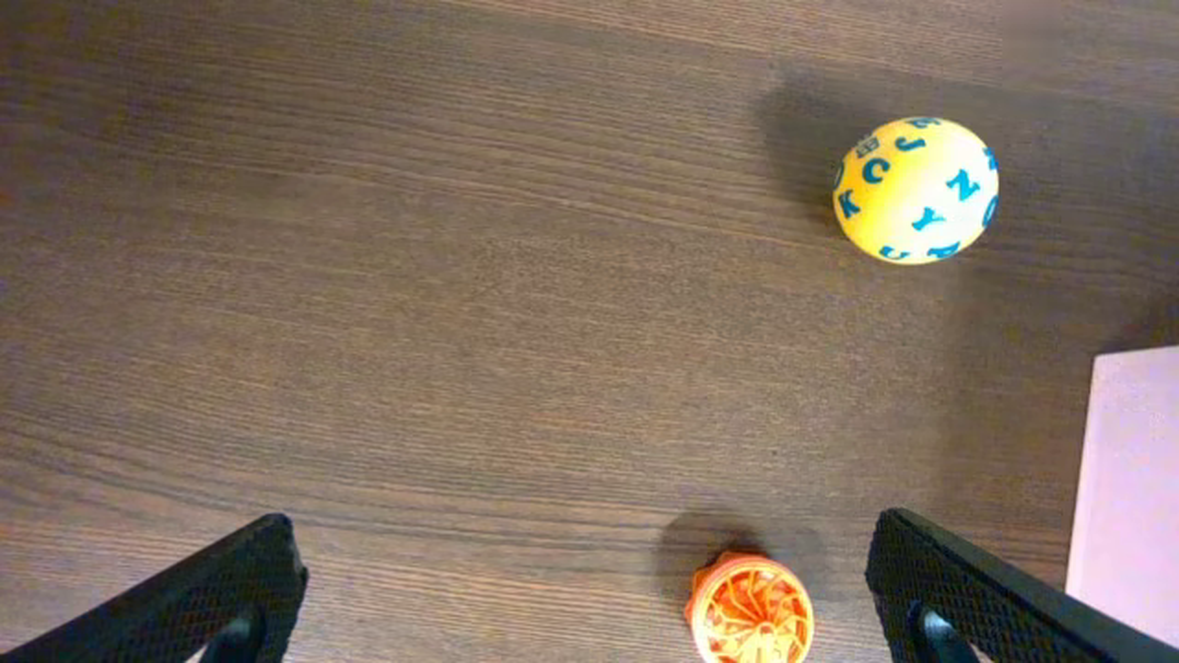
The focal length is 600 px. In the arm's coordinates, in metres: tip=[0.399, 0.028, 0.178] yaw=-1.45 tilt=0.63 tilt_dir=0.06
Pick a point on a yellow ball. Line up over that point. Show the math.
Yellow ball: at (914, 196)
Going straight down, the gripper lands at: (570, 473)
Offset right in the picture ≈ 0.139 m
Offset up in the picture ≈ 0.117 m
Picture right, in the arm's axes = (cos(yaw), sin(yaw)) = (cos(-1.45), sin(-1.45)) = (0.121, -0.993)
Picture up, in the arm's axes = (-sin(yaw), cos(yaw)) = (0.993, 0.121)
Move = offset right × picture right + offset up × picture up = 0.139 × (0.121, -0.993) + 0.117 × (0.993, 0.121) = (0.133, -0.124) m
Target = tip + move = (0.399, 0.028) + (0.133, -0.124) = (0.532, -0.096) m
Distance to move = √(0.133² + (-0.124)²) = 0.182 m
Lined up before the move (within 0.02 m)? 0.182 ≥ 0.02, so no
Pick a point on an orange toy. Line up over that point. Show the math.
Orange toy: at (750, 614)
Going straight down, the gripper lands at: (570, 473)
Offset right in the picture ≈ 0.075 m
Offset up in the picture ≈ -0.054 m
Picture right, in the arm's axes = (cos(yaw), sin(yaw)) = (cos(-1.45), sin(-1.45)) = (0.121, -0.993)
Picture up, in the arm's axes = (-sin(yaw), cos(yaw)) = (0.993, 0.121)
Move = offset right × picture right + offset up × picture up = 0.075 × (0.121, -0.993) + (-0.054) × (0.993, 0.121) = (-0.045, -0.081) m
Target = tip + move = (0.399, 0.028) + (-0.045, -0.081) = (0.354, -0.053) m
Distance to move = √((-0.045)² + (-0.081)²) = 0.093 m
Lined up before the move (within 0.02 m)? 0.093 ≥ 0.02, so no
